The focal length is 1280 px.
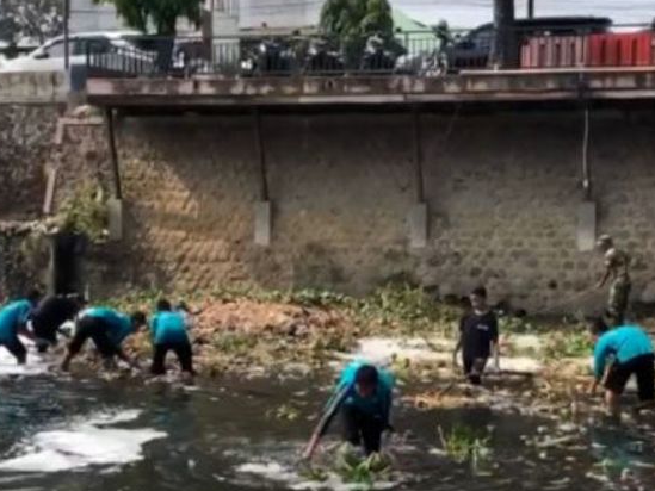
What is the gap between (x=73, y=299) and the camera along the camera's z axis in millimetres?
19575

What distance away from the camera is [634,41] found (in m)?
19.9

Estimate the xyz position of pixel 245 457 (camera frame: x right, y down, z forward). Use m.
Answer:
(-0.79, 2.02, 12.20)

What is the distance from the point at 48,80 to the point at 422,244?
8.48 m

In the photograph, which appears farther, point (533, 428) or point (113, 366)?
point (113, 366)

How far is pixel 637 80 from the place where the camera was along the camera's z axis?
63.2ft

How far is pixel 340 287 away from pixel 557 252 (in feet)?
12.8

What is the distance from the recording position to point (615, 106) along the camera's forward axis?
20.4m

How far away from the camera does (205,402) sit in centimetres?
1509

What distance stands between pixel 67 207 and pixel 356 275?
5.77 meters

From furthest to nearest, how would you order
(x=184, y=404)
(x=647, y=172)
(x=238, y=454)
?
(x=647, y=172)
(x=184, y=404)
(x=238, y=454)

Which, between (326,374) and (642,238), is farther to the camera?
(642,238)

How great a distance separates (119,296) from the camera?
23.6 meters

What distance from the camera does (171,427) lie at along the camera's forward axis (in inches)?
537

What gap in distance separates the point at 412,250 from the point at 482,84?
3.39 meters

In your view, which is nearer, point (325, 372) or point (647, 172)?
point (325, 372)

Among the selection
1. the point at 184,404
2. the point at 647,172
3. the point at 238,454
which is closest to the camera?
the point at 238,454

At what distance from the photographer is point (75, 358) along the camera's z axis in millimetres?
18020

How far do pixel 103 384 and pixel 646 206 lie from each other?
9472 millimetres

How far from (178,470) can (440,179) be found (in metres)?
11.3

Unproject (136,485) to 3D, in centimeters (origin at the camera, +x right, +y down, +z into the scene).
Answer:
(-166, 209, 1110)

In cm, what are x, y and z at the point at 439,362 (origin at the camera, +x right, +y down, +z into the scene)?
(153, 160, 1737)

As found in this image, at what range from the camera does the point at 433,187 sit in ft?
72.3
